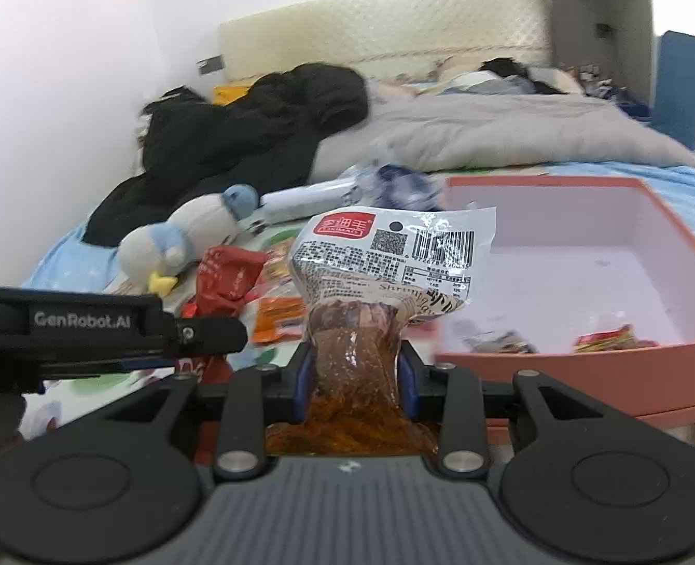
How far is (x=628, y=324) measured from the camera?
1.190 ft

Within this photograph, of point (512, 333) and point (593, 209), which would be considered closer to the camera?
point (512, 333)

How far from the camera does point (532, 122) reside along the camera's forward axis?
80.4 centimetres

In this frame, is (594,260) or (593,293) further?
(594,260)

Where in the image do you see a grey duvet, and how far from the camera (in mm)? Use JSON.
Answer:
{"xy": [500, 130], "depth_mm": 784}

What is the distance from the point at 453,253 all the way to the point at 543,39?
210.2cm

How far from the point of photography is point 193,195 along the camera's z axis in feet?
2.499

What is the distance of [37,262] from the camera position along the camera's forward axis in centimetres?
113.0

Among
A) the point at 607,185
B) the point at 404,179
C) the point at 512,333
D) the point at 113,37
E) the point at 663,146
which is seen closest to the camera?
the point at 512,333

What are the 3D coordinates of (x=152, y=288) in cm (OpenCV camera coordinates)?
(-30.3, 1.3, 54.5)

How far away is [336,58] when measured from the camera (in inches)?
69.41

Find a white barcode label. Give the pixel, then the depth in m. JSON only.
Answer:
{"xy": [392, 260], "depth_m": 0.168}

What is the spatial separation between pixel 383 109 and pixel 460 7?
48.05 inches

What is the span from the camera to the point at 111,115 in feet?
5.052

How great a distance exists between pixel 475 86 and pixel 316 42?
0.996 metres

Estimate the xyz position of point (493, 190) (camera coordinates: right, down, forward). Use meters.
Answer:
(0.204, -0.126, 0.498)

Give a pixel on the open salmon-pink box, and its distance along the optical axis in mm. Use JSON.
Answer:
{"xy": [594, 358], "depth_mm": 215}

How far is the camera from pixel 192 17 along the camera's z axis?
173.4 centimetres

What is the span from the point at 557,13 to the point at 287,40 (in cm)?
148.1

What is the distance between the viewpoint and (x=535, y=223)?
508 mm
